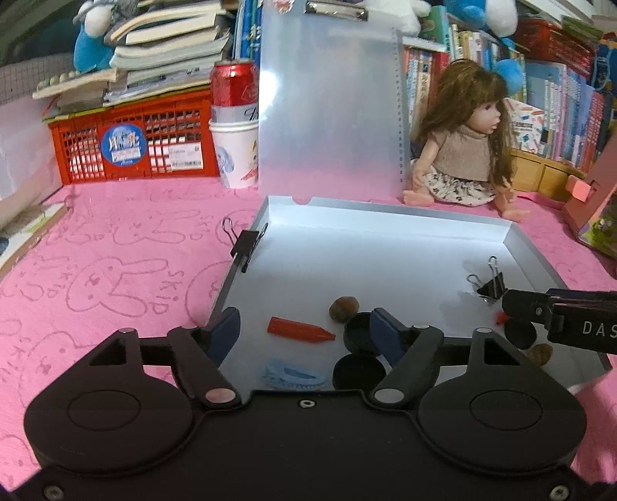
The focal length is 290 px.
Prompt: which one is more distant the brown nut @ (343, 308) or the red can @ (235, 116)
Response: It would be the red can.

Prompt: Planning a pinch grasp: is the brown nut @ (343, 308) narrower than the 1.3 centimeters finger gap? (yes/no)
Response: no

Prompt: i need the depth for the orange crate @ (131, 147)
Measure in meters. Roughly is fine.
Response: 0.42 meters.

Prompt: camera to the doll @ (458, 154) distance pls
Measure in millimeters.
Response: It's roughly 379 millimeters from the lens.

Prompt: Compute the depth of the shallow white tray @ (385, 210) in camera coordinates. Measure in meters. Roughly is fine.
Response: Its depth is about 0.30 meters.

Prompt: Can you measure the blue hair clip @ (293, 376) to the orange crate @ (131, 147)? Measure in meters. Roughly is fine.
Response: Around 0.47 meters.

